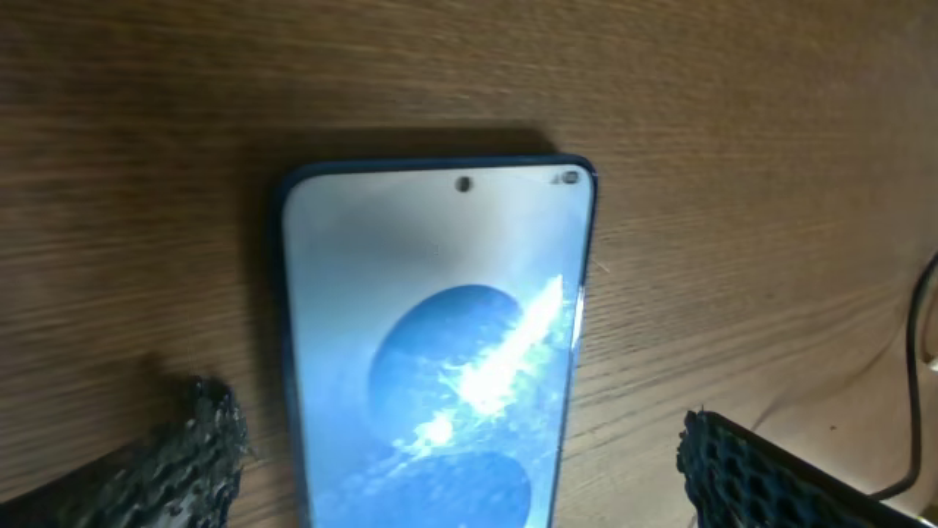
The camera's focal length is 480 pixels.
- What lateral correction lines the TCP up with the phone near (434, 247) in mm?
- That's 6 mm to the left.
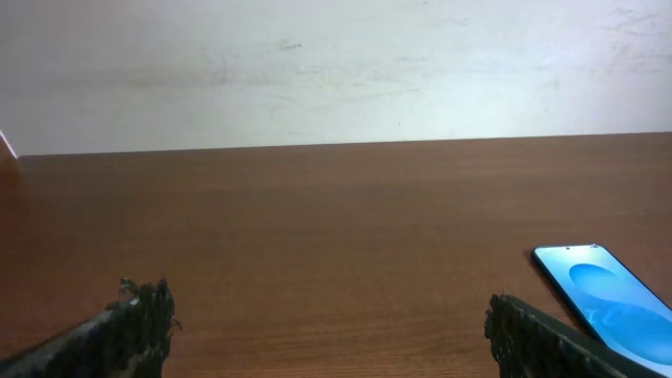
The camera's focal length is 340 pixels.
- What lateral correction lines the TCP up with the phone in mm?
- That's 244 mm to the right.
